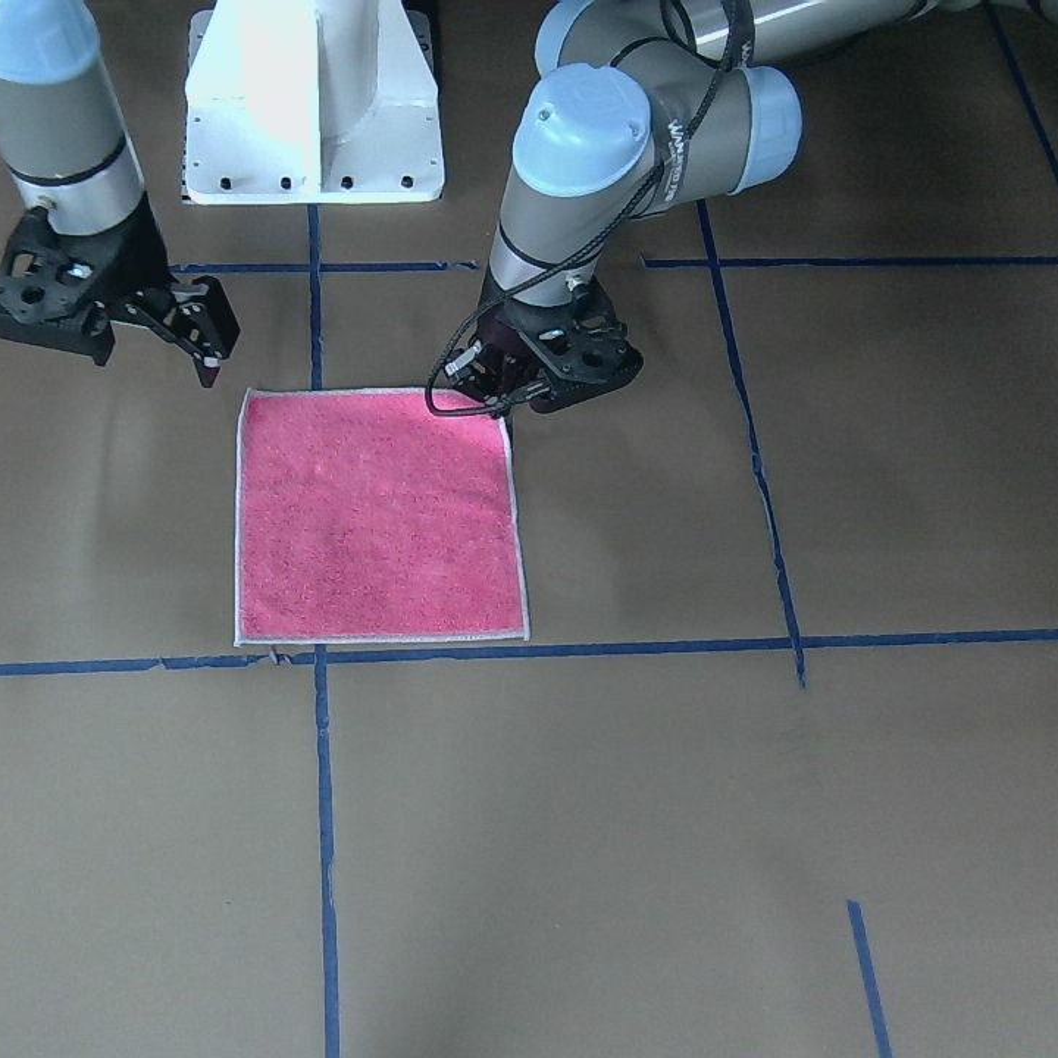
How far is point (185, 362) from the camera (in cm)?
94.9
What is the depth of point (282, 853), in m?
0.77
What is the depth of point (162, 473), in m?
0.89
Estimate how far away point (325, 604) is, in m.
0.85
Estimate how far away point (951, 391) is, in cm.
96.9
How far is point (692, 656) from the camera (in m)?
0.85
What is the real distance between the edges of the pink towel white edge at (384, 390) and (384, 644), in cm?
23.8
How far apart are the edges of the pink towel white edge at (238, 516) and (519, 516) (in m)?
0.25
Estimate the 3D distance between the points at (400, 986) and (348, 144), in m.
0.79
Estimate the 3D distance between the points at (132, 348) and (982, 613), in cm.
79.7
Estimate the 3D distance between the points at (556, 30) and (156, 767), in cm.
63.7
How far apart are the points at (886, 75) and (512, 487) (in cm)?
69.0
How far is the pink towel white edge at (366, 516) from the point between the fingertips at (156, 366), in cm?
21.8
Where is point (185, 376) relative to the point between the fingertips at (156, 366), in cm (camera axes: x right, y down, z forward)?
-0.4, -1.4, 13.7
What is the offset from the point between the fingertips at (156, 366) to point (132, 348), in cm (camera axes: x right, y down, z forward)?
-5.7, -4.2, 15.1
